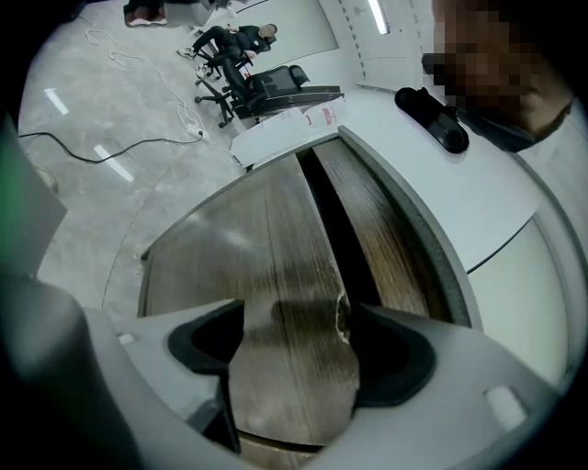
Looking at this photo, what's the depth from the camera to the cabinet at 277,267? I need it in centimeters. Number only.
13.6

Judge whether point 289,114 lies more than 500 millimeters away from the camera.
Yes

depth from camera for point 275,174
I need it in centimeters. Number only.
15.8

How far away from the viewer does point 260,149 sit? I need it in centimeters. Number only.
131.0

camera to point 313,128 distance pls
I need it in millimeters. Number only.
1222

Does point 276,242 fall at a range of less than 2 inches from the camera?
No

